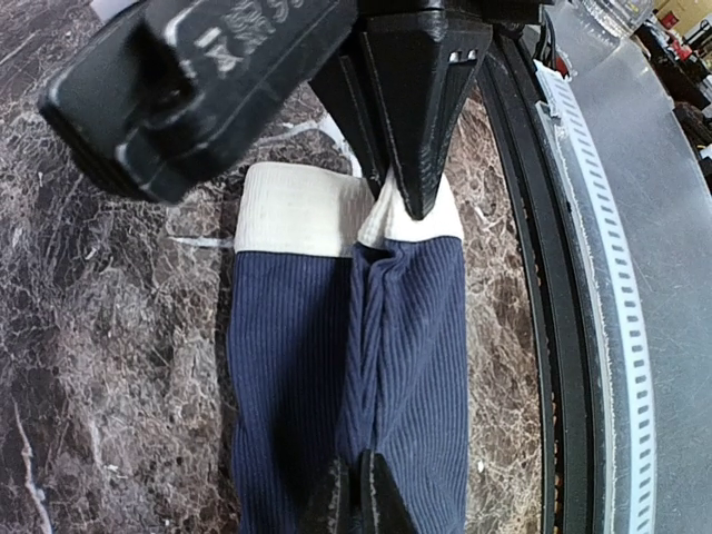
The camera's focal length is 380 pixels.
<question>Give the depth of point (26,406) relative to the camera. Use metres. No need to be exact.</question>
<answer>Somewhere near 0.10 m.</answer>
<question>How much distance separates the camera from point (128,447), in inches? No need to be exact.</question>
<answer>About 5 in.</answer>
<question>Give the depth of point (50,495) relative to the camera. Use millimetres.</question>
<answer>Depth: 96 mm.</answer>
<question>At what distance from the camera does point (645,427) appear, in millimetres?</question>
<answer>Point (645,427) sits about 195 mm away.</answer>
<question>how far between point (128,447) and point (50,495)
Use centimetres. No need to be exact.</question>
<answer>Best guess: 4 cm.</answer>
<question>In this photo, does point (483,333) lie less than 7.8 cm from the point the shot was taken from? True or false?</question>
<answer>False.</answer>
